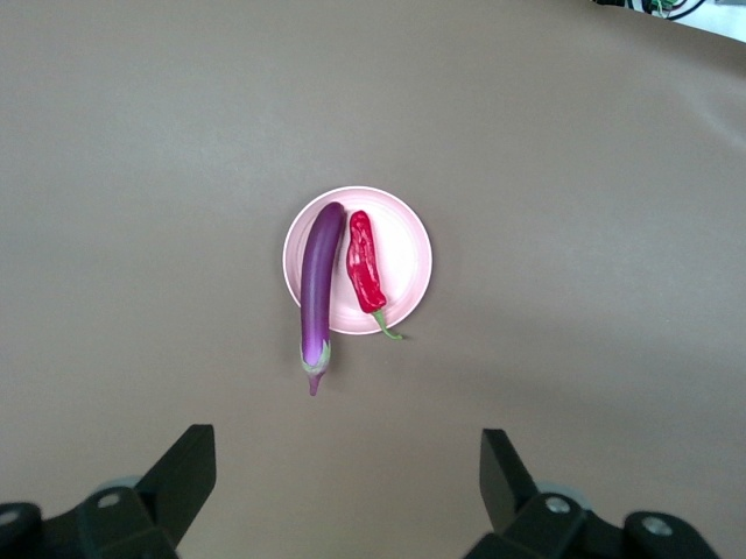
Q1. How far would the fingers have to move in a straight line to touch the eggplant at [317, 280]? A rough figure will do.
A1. Around 0.42 m

